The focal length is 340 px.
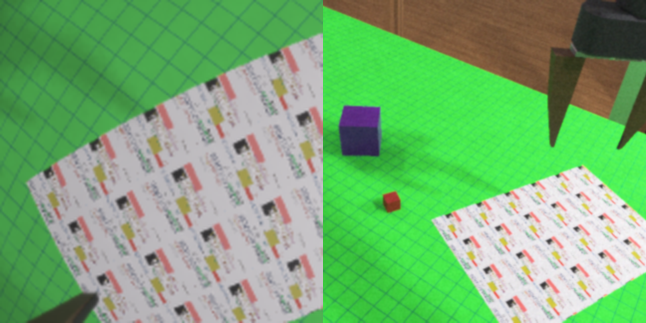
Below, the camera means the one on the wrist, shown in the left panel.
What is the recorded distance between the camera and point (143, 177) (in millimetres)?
270

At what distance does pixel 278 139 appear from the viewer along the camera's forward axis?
243 millimetres

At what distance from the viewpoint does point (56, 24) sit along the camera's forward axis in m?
0.279

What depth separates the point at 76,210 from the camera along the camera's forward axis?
287 millimetres

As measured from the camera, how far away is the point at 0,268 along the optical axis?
0.316 meters

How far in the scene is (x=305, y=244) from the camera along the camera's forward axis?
24.4 cm

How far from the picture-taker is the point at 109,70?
0.270 meters
